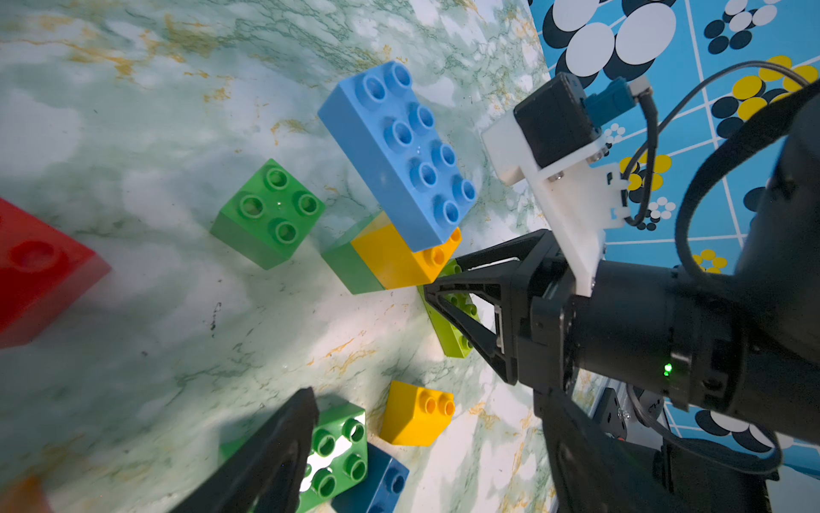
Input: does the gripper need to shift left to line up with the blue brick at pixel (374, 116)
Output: yes
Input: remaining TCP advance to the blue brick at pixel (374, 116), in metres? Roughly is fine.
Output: 0.04 metres
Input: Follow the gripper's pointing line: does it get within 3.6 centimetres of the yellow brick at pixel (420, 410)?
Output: no
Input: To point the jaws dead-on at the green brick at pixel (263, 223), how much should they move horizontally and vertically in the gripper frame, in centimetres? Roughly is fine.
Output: left: 7 centimetres; up: 4 centimetres
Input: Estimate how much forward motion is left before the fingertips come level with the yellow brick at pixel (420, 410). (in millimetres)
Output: 46 millimetres
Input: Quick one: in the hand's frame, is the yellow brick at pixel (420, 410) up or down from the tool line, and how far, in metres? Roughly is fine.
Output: down: 0.07 metres
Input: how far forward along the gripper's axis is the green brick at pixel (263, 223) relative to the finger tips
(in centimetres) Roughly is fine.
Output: 5 centimetres
